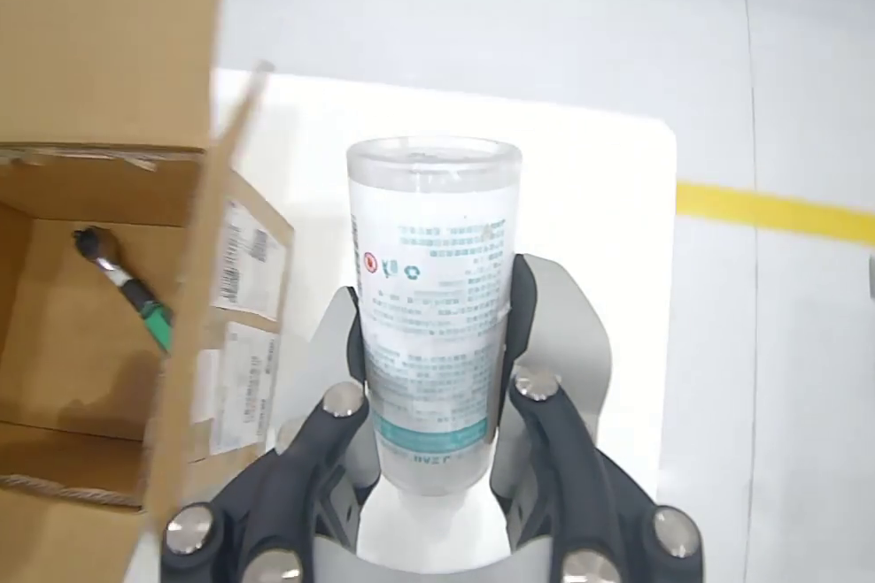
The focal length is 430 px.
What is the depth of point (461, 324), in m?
0.10
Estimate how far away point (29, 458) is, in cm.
30.7
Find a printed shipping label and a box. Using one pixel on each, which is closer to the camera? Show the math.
Printed shipping label: pixel (253, 260), depth ≈ 35.4 cm
Box: pixel (52, 107), depth ≈ 28.8 cm
Compare the depths: 28.8 < 35.4
Closer to the camera: box
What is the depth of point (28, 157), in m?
0.30
